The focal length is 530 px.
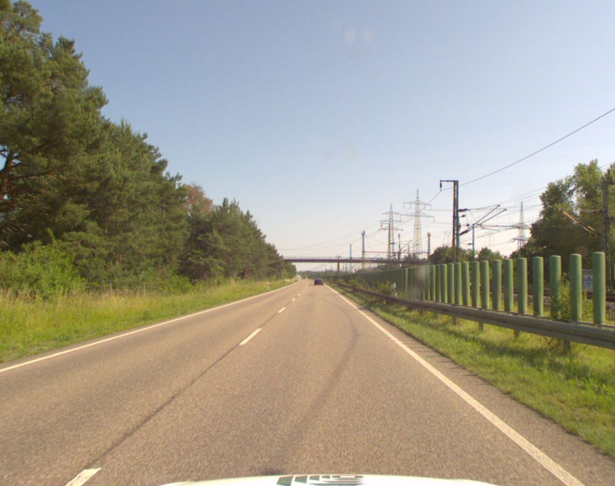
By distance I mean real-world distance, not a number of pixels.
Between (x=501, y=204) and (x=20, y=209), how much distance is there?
39118 millimetres

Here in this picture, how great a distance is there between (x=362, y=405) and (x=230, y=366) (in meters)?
3.55

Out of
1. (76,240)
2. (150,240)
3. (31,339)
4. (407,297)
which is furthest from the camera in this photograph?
(150,240)

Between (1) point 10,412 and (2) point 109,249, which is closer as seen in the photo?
(1) point 10,412

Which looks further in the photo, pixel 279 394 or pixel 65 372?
pixel 65 372

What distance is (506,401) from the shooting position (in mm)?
6266

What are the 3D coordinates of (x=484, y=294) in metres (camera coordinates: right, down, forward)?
(4.54, 1.33, 13.41)

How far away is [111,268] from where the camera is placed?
29278mm

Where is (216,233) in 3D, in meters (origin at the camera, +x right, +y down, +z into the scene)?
(-10.14, -0.99, 59.67)

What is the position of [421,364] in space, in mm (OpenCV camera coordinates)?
(1978, 2100, 9046)

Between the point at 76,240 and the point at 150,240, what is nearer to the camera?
the point at 76,240

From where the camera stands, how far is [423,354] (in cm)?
1020

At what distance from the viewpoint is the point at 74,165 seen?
77.9 feet

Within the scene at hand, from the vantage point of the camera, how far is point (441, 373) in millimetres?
8192

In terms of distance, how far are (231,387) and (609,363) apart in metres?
6.04

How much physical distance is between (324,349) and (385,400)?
15.7ft

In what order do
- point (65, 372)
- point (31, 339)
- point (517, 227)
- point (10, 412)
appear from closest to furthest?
point (10, 412) < point (65, 372) < point (31, 339) < point (517, 227)

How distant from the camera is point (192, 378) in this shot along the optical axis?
26.6 feet

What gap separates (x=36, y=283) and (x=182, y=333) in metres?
6.54

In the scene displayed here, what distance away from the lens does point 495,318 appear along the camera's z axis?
1209 cm

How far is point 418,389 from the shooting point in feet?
23.2

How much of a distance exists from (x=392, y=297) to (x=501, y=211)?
92.5 feet

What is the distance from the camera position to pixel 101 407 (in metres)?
6.38
